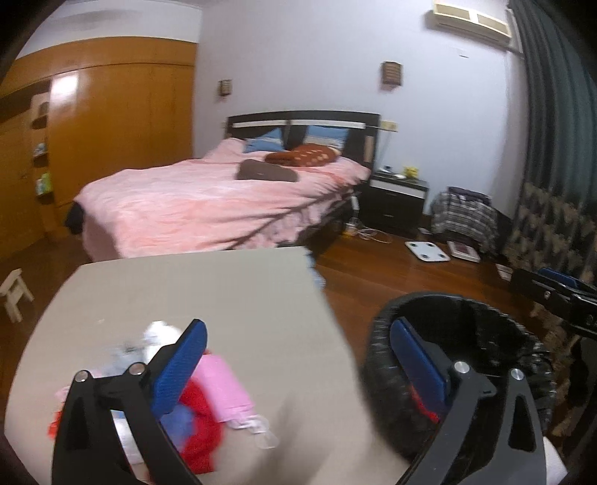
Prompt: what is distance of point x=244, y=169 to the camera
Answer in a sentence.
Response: Point x=244, y=169 sits about 44.5 inches away.

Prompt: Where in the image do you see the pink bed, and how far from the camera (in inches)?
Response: x=208, y=202, 28.9 inches

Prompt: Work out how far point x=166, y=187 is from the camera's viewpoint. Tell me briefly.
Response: 33.8 inches or so.

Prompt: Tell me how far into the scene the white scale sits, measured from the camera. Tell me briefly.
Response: 61.3 inches or so.

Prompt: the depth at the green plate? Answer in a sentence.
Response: I can't see the green plate here.

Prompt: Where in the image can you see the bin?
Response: x=448, y=298

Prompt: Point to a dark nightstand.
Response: x=395, y=202

